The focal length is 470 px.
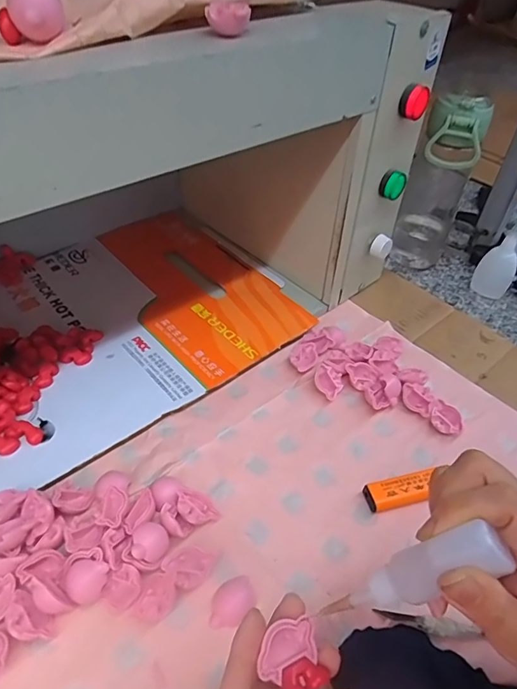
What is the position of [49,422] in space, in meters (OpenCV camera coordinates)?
(-0.182, 0.069, 0.407)

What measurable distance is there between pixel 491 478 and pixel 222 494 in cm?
22.3

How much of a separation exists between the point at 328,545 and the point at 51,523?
0.681 ft

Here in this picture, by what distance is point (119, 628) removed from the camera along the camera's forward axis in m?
0.30

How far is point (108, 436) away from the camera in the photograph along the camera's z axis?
40.1cm

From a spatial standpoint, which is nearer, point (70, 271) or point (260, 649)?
point (260, 649)

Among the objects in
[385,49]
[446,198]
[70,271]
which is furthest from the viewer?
[446,198]

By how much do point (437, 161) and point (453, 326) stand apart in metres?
0.18

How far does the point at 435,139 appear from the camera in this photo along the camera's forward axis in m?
0.52

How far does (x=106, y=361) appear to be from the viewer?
46.5 cm

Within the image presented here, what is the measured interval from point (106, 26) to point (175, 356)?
27.4cm

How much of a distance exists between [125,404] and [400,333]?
0.31m

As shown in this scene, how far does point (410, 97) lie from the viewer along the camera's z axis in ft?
1.36

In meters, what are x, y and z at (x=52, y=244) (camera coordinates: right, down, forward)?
(-0.255, -0.122, 0.587)

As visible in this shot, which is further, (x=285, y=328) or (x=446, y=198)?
(x=446, y=198)

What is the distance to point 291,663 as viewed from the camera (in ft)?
0.71

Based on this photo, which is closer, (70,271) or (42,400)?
(42,400)

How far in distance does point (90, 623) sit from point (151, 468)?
12.1 centimetres

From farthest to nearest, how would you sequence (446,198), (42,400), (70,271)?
1. (446,198)
2. (70,271)
3. (42,400)

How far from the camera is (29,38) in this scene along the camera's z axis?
0.28 meters

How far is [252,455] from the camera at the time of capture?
406mm

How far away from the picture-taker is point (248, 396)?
1.496ft

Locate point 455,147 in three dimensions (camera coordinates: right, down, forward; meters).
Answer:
(0.214, -0.213, 0.518)
